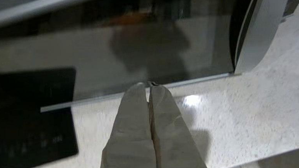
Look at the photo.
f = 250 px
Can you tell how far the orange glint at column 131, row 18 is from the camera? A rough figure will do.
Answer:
It's roughly 26 cm from the lens.
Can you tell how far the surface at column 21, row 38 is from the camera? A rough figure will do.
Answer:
It's roughly 26 cm from the lens.
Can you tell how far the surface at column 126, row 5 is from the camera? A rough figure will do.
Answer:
It's roughly 24 cm from the lens.
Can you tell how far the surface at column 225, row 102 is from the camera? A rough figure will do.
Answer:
It's roughly 45 cm from the lens.
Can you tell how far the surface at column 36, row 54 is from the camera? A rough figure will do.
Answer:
It's roughly 29 cm from the lens.
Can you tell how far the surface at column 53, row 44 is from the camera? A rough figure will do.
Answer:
It's roughly 28 cm from the lens.
